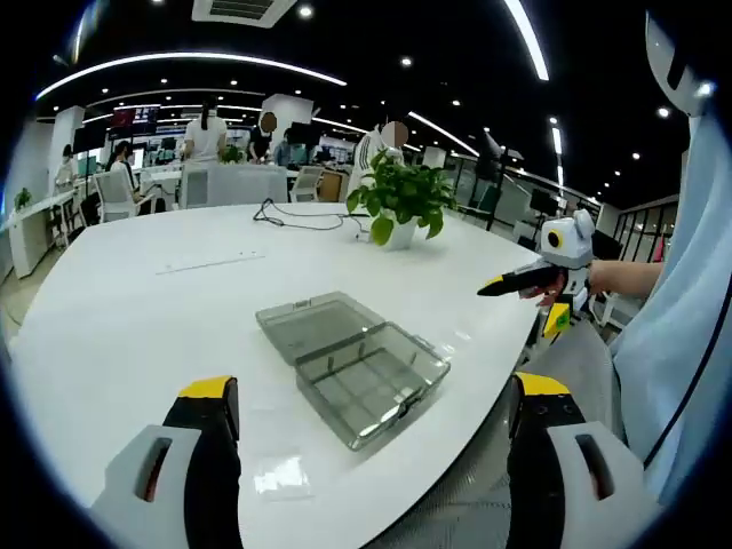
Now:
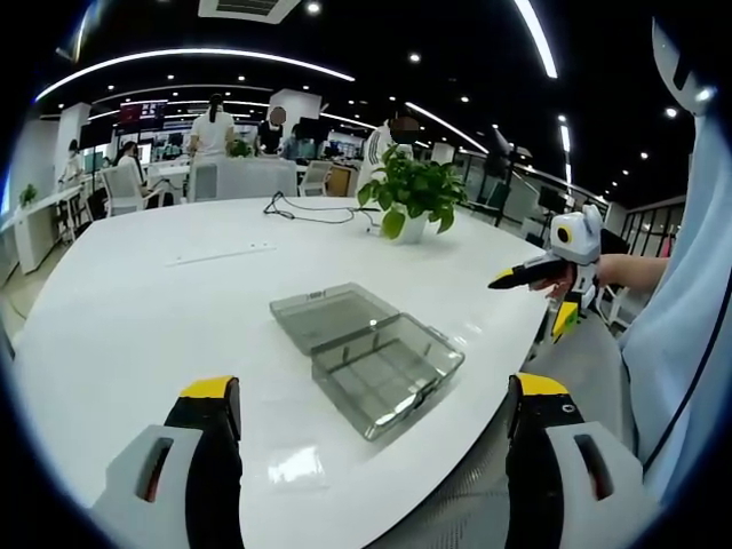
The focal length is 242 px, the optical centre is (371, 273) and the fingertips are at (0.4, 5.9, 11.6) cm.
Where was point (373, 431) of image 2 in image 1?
[357, 442]
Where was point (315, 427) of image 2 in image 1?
[299, 436]
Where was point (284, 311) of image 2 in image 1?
[270, 321]
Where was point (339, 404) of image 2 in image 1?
[323, 414]
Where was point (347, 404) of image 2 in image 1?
[330, 414]
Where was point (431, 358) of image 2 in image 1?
[417, 367]
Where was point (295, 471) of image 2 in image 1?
[281, 480]
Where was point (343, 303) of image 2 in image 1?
[329, 312]
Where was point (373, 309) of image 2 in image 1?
[359, 318]
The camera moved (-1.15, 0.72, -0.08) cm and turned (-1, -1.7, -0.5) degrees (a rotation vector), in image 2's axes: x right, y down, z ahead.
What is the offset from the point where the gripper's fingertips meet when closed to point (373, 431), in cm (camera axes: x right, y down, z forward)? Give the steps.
In image 1: (357, 442)
Lens distortion: too large to triangulate
Estimated depth ≈ 18.8 cm
Right of the camera ≈ 0.2 cm
Down from the camera ≈ 14.6 cm
Offset = (right, down, depth) − fingertips = (0.2, 14.6, 18.8) − (0.4, 5.9, 11.6) = (-0.2, 8.7, 7.2) cm
If I closed now, would that point be between the fingertips? no
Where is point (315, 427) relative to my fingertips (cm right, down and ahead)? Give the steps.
In image 1: (299, 436)
Lens distortion: too large to triangulate
Estimated depth ≈ 20.6 cm
Right of the camera ≈ -5.8 cm
Down from the camera ≈ 15.7 cm
Offset = (right, down, depth) − fingertips = (-5.8, 15.7, 20.6) − (0.4, 5.9, 11.6) = (-6.2, 9.8, 9.0) cm
If I closed now, would that point be between the fingertips? no
